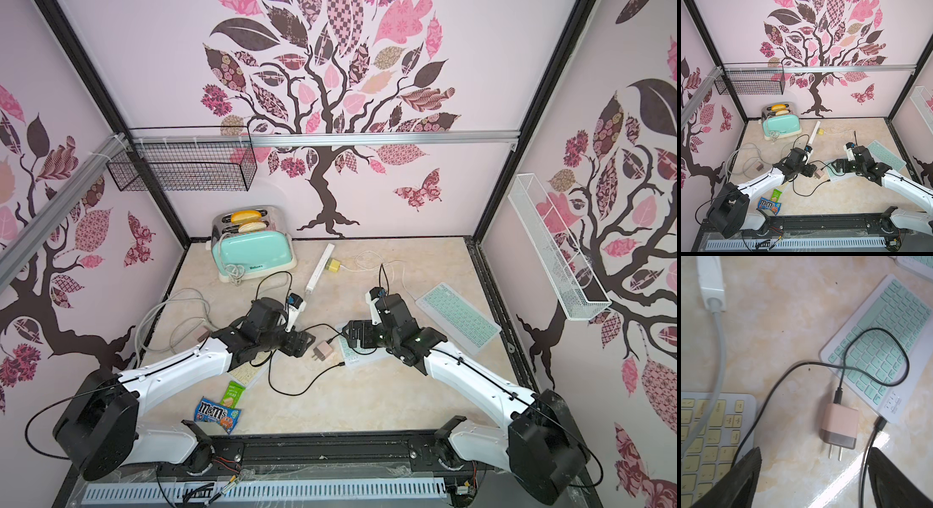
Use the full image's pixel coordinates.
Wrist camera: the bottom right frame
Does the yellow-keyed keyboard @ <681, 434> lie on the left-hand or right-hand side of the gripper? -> Going by the photo, left.
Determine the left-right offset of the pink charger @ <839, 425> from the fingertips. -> Just about 0.033 m right.
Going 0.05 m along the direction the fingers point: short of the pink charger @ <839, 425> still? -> yes
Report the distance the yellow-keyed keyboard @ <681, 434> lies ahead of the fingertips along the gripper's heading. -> 0.051 m more.
